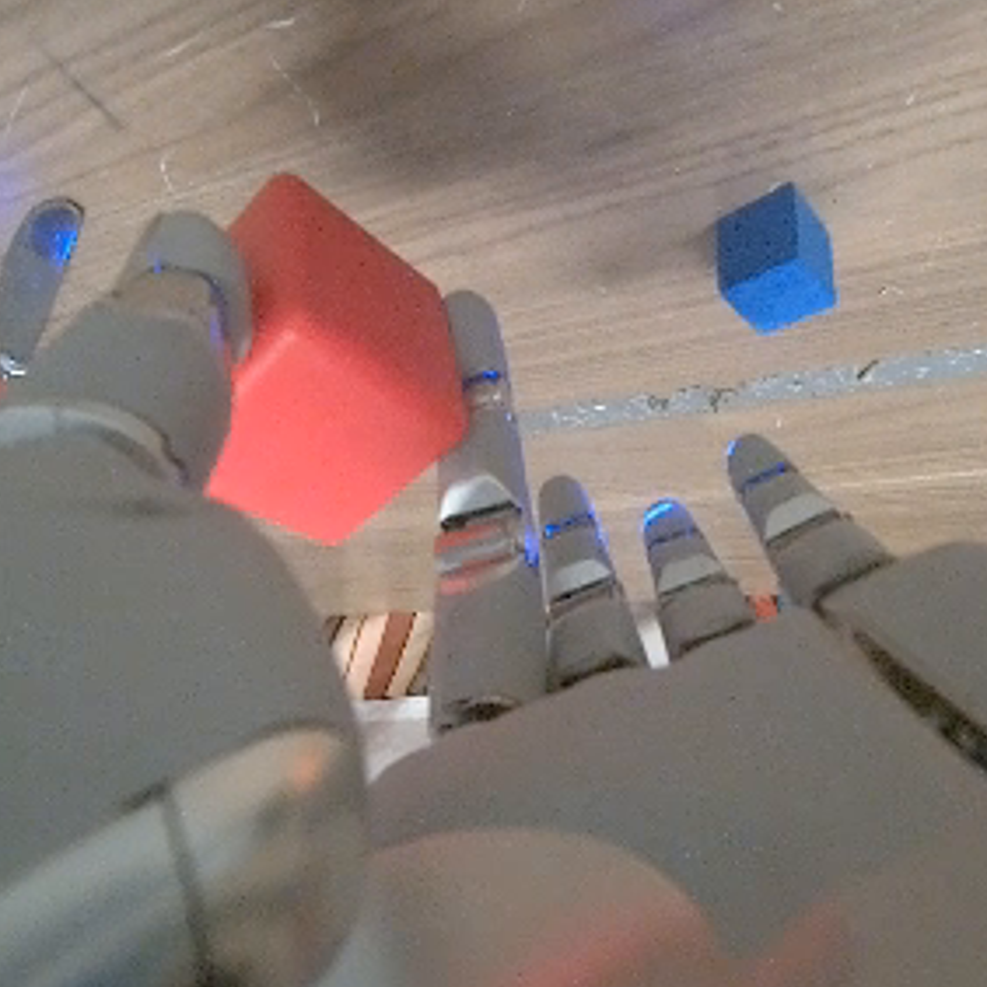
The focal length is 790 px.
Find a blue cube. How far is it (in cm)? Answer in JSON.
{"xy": [771, 253], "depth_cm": 21.5}
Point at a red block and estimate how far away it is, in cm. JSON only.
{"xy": [320, 365], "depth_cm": 12.6}
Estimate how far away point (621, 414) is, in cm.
33.8
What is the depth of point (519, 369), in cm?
31.1
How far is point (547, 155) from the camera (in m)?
0.22
